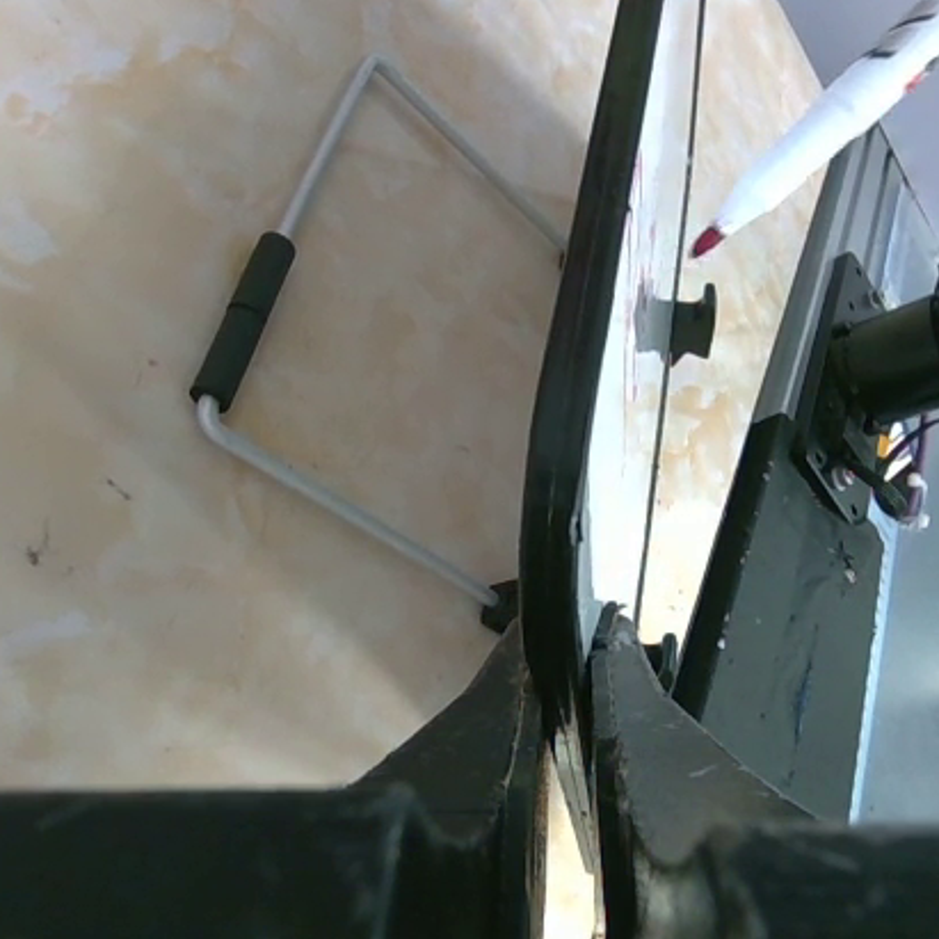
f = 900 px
Is the marker at pixel (924, 44) still farther away than 140mm along the line the tool tip is pointing?
nope

Tell me whether the marker at pixel (924, 44) is left or right of the end effector.
Right, no doubt.

